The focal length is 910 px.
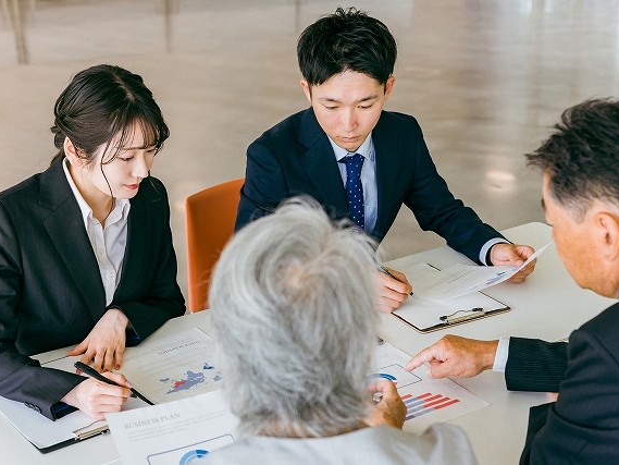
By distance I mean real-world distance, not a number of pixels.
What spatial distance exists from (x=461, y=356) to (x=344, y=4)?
11479mm

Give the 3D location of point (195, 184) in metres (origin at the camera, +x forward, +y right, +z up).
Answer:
(5.72, -0.72, 0.30)

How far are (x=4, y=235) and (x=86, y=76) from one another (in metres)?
0.46

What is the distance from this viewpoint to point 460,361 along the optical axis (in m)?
2.14

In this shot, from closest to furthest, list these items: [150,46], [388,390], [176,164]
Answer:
[388,390]
[176,164]
[150,46]

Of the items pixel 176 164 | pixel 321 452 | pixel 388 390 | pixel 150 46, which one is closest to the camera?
pixel 321 452

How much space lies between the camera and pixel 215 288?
1305 mm

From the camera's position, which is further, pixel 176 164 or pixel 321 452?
pixel 176 164

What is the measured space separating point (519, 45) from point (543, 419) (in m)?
9.14

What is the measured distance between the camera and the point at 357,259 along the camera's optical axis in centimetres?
130

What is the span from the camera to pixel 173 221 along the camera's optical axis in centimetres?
522

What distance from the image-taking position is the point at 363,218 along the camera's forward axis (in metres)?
3.08

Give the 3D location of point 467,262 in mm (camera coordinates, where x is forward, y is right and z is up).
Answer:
(2902, 506, -98)

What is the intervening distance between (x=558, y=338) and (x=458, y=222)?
2.37 feet

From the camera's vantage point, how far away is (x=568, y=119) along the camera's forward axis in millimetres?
1707

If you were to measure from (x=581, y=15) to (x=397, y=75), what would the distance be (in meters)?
5.26

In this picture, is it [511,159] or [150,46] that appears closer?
[511,159]

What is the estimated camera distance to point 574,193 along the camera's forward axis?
165 cm

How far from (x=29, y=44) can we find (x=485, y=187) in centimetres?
616

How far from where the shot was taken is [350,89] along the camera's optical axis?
2.77m

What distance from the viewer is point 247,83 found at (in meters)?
8.27

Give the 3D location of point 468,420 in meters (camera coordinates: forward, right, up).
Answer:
(2.01, 0.35, -0.42)

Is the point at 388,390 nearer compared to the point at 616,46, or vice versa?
the point at 388,390
